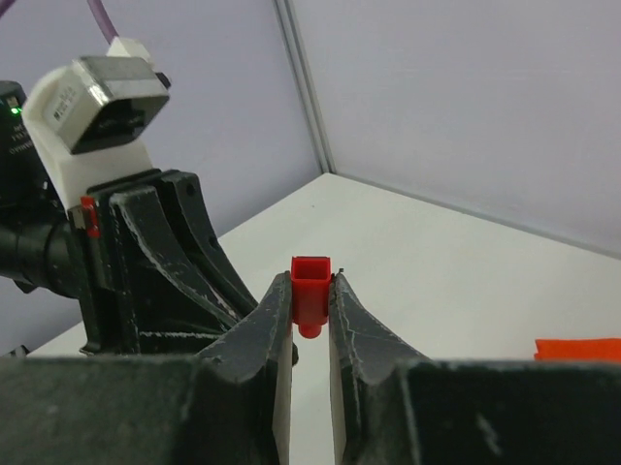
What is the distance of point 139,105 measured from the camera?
19.1 cm

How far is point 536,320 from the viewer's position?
1.657 feet

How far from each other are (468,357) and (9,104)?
1.592 ft

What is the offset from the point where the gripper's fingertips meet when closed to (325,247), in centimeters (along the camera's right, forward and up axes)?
(2.7, 59.9, -0.9)

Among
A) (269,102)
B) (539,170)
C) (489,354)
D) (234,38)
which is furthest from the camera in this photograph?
(269,102)

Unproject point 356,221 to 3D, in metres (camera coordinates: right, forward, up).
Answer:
(0.088, 0.795, 0.021)

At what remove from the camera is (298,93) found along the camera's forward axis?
0.934 metres

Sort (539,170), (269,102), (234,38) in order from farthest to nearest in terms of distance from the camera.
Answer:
(269,102) > (234,38) > (539,170)

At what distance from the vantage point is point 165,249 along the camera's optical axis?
0.206m

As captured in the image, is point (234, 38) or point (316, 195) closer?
point (234, 38)

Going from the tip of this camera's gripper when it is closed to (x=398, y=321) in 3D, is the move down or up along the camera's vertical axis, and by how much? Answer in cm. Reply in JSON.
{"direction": "down", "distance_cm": 10.2}

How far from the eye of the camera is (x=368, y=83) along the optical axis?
783mm

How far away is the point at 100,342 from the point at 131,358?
21.0cm

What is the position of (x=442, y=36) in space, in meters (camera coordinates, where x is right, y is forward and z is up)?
(0.196, 0.614, 0.290)

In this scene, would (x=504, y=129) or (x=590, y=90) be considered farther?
(x=504, y=129)

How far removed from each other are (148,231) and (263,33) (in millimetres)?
756

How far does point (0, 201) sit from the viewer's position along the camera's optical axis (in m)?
0.234

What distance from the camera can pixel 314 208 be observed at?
87.3 cm

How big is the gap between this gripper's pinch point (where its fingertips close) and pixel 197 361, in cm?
11.1

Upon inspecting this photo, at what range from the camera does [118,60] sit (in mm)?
187

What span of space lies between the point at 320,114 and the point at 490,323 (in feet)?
1.996

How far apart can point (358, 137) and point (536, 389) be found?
2.912ft

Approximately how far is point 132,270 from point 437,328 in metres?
0.425

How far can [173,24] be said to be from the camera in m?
0.739

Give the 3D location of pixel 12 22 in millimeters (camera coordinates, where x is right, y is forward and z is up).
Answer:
(-433, 611, 305)

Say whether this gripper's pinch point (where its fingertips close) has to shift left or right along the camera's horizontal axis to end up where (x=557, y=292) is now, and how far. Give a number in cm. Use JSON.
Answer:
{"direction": "right", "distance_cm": 31.7}

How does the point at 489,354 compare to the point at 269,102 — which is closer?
the point at 489,354
